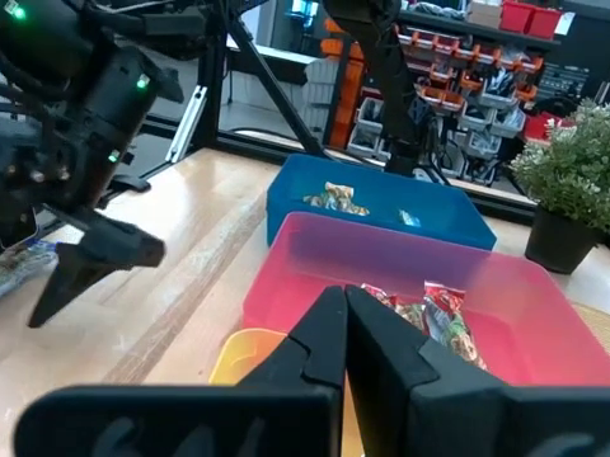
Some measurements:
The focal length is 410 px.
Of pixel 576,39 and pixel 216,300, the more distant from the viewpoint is pixel 576,39.
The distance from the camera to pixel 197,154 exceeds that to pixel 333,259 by 28.9 centimeters.
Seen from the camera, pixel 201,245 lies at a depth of 45.0 centimeters.
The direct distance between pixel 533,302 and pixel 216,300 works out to 29.5 centimeters.
